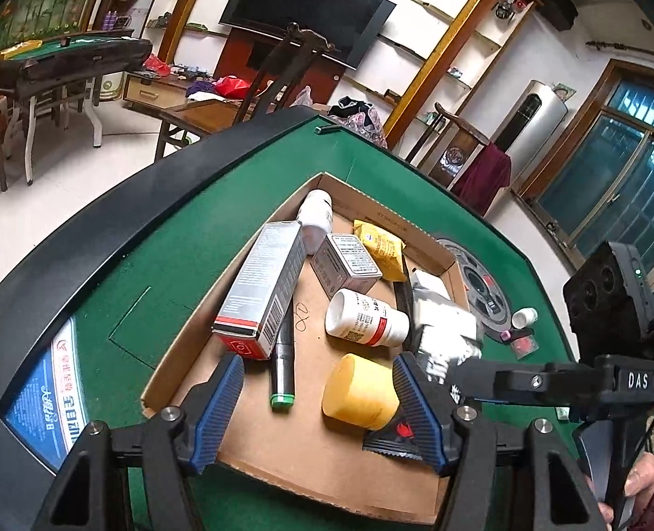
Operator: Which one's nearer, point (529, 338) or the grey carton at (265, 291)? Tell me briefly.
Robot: Looks like the grey carton at (265, 291).
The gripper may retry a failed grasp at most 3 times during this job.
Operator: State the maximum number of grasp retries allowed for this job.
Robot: At most 3 grasp retries are allowed.
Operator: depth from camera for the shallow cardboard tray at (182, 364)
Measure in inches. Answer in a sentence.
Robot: It's roughly 5.0 inches from the lens.
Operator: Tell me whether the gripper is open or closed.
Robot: It is open.
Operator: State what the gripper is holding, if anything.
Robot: Nothing.
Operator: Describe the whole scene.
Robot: A shallow cardboard box holding small cartons, white bottles, a marker, a yellow cylindrical item and small packets sits on a green table with a black rim. Black gripper jaws with blue pads reach in from the bottom of the view. Wooden chairs, another green-topped table, a large screen and a window are visible in the room behind.
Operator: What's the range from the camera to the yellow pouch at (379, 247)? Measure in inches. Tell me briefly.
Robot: 10.6 inches from the camera.
